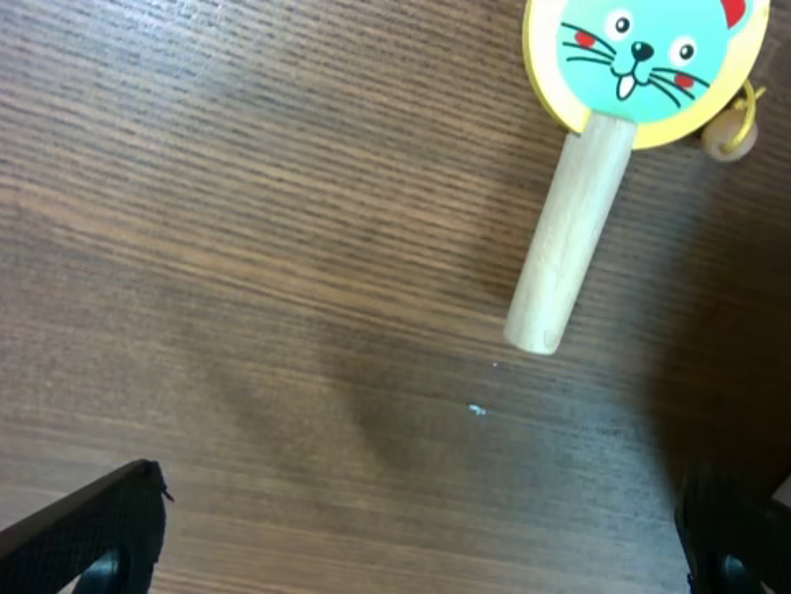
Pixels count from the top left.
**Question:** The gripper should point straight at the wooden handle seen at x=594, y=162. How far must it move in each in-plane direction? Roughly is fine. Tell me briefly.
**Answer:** 2 inches to the right and 2 inches up.

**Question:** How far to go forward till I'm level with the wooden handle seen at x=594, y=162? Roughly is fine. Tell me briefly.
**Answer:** Still 2 inches.

